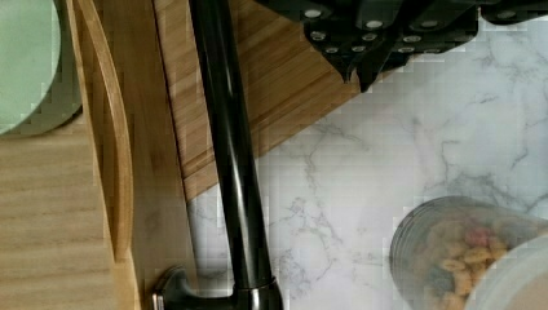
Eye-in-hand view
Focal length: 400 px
**How far away does the drawer seen at 78,213 sit from the point where this was shot, in inches? A rough figure will do.**
11

**In this picture, how far from the camera is the surface at 155,62, in inches? A rough figure will do.**
11

**Which is the more distant of the surface at 472,80 and the cereal jar seen at 465,257?**
surface at 472,80

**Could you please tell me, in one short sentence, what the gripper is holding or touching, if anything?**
The gripper does not appear to be holding or touching anything.

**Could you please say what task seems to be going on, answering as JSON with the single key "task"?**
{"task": "unclear, possibly opening or closing a drawer"}

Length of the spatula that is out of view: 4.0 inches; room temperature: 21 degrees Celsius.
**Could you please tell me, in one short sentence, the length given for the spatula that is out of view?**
The spatula's given length is 4.0 inches.

**Which one is closer up, the surface at 381,123 or the surface at 471,211?**
surface at 471,211

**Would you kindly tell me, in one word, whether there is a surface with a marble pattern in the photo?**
Yes

